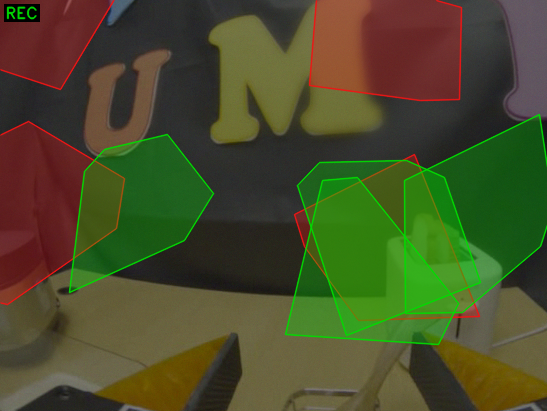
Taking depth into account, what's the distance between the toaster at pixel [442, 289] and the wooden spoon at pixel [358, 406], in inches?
The toaster at pixel [442, 289] and the wooden spoon at pixel [358, 406] are 7.6 inches apart.

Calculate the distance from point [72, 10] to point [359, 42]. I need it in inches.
Taking depth into account, point [72, 10] and point [359, 42] are 45.3 inches apart.

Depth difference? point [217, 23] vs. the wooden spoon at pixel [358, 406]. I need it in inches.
Along the optical axis, point [217, 23] lies beyond the wooden spoon at pixel [358, 406] by 19.7 inches.

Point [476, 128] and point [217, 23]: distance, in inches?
The distance from point [476, 128] to point [217, 23] is 24.5 inches.

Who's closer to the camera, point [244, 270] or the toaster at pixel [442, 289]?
Between point [244, 270] and the toaster at pixel [442, 289], the one closer to the camera is the toaster at pixel [442, 289].

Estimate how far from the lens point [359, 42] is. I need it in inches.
The range from the camera to point [359, 42] is 22.4 inches.

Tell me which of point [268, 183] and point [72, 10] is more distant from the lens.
Comparing how far point [268, 183] and point [72, 10] are from the camera, the farther is point [72, 10].

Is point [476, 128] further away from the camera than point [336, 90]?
No.

